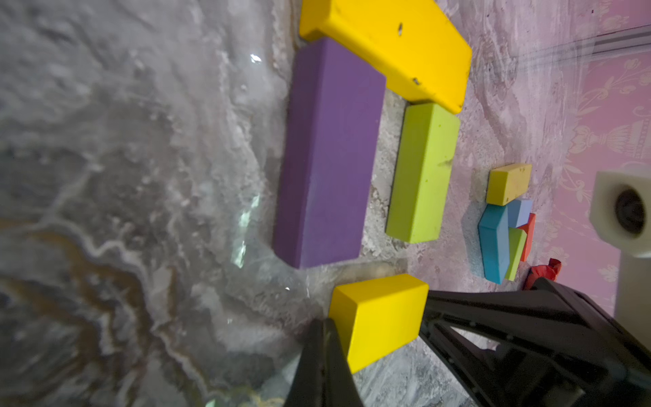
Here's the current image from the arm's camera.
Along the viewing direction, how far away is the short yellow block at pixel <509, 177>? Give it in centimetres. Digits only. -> 20.0
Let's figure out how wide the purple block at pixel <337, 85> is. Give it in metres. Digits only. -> 0.030
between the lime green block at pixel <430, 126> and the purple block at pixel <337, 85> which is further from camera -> lime green block
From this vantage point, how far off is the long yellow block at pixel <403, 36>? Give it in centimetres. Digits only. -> 7.8
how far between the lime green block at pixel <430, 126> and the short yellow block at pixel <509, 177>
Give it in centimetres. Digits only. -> 15.3
